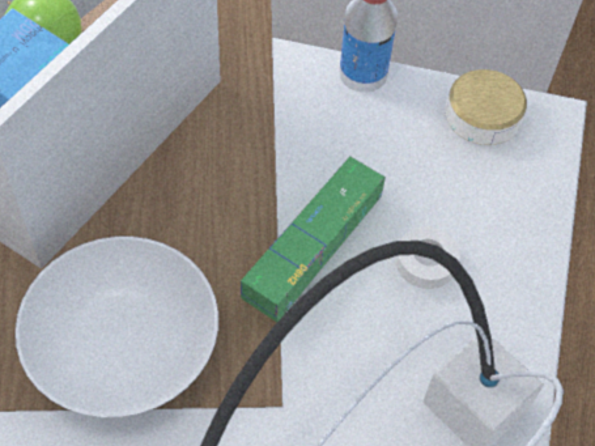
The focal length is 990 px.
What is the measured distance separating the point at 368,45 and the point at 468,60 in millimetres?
564

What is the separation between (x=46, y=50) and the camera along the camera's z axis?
894mm

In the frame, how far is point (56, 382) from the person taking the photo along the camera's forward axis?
894 millimetres

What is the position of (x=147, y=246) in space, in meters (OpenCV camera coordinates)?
(-0.146, 0.023, 0.954)

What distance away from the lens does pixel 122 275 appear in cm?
96.3

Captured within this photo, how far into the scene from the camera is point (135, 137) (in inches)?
39.80

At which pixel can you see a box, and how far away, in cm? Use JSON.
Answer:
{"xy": [4, 60], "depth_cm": 87.2}

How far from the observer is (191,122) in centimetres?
108.5

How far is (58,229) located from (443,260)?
39.2 cm

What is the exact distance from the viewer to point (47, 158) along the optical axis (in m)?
0.89

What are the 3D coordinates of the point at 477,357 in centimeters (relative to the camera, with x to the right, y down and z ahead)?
(16.0, 11.9, 87.5)

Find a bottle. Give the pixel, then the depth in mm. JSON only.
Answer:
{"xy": [368, 37], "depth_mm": 1045}

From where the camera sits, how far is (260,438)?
89.5cm

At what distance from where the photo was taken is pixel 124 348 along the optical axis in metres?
0.93

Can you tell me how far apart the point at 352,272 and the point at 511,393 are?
0.665 ft
